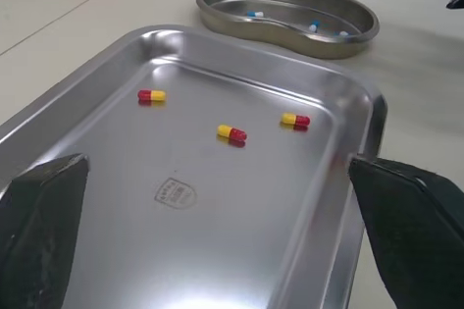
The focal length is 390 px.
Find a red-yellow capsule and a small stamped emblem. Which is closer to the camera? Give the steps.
Red-yellow capsule: pixel (227, 131), depth ~ 26.3 cm
Small stamped emblem: pixel (175, 193), depth ~ 22.9 cm
Depths: 22.9 < 26.3
Closer to the camera: small stamped emblem
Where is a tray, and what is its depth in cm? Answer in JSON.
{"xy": [289, 6], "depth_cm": 42.7}
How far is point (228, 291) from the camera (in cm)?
18.5
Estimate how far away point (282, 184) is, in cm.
23.7
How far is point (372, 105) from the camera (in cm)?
25.8
